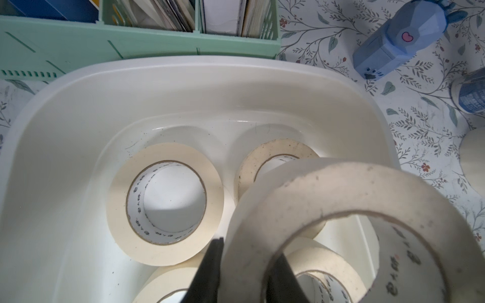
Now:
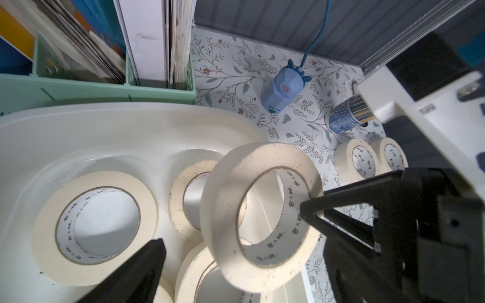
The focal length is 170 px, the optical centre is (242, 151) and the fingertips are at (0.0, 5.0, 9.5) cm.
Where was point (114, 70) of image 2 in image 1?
[181, 18]
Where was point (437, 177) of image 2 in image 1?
out of view
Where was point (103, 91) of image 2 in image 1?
[170, 42]
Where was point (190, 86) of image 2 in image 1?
[270, 35]
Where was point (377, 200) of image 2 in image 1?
out of view
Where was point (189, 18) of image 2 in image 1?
out of view
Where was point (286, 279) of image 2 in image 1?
out of view
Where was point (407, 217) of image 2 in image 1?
out of view
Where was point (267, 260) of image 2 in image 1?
out of view
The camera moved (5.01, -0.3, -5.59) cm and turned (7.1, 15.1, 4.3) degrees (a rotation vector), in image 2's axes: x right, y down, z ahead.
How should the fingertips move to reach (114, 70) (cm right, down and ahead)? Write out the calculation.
In image 1: (181, 18)
Lens distortion: small
With the camera's turn undone = (181, 18) rotated by (-7.1, -15.1, -4.3) degrees = (122, 40)
Disparity in y = 40 - 70 = -30 px
Pixels from centre = 40 - 151 = -111 px
Depth = (focal length * move down - pixels from centre * move ahead) / disparity = (170 * (-0.3) - (-111) * (-5.59)) / (-30) = (-51 - 620.49) / (-30) = -671.49 / (-30) = 22.4 cm
Right of the camera: about -16.9 cm
Down from the camera: about -9.9 cm
Offset = (right, down, depth) - fingertips = (-16.9, -9.9, 22.4) - (0.0, 5.0, 9.5) = (-16.9, -14.9, 12.9) cm
Would the fingertips close on that exact spot? no
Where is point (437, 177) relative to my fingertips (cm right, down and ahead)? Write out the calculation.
In image 1: out of view, so can't triangulate
Depth: about 9.8 cm
Right of the camera = (x - centre x) * depth / focal length = (437 - 242) * 9.8 / 170 = 11.2 cm
Down from the camera = (y - centre y) * depth / focal length = (177 - 151) * 9.8 / 170 = 1.5 cm
Offset = (right, down, depth) - fingertips = (11.2, 1.5, 9.8) - (0.0, 5.0, 9.5) = (11.2, -3.5, 0.3) cm
Would the fingertips close on that exact spot? no
